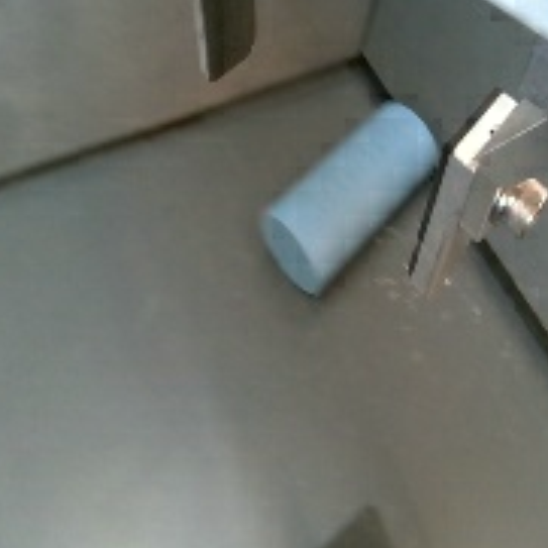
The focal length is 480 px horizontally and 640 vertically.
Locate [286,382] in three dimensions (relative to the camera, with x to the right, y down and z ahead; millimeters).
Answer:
(6, 39, 228)

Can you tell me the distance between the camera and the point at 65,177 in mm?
281

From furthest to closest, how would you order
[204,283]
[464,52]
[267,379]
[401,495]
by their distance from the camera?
1. [464,52]
2. [204,283]
3. [267,379]
4. [401,495]

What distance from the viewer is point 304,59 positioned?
1.024ft

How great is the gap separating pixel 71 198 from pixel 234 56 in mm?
167

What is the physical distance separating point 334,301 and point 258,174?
7.9 centimetres

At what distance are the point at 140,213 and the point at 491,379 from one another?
19.8cm

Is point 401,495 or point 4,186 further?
point 4,186

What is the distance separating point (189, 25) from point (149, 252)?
11.0 centimetres

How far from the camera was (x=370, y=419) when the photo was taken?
22.1cm

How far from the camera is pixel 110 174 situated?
0.283 metres

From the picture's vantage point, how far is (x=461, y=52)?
0.903 ft

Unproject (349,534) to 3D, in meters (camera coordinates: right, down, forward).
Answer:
(0.031, 0.081, 0.199)

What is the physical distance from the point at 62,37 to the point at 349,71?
0.185 metres

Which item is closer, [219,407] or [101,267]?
[219,407]

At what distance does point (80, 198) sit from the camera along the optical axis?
0.274 m

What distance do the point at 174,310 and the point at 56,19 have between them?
0.143m

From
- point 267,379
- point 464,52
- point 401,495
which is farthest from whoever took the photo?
point 464,52

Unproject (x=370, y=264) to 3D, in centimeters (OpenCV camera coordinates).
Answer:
(5.3, -0.4, 25.9)

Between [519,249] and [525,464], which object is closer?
[525,464]

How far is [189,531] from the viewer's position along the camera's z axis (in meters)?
0.199

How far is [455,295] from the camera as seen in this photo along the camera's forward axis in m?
0.251

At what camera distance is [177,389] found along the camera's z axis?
225 mm
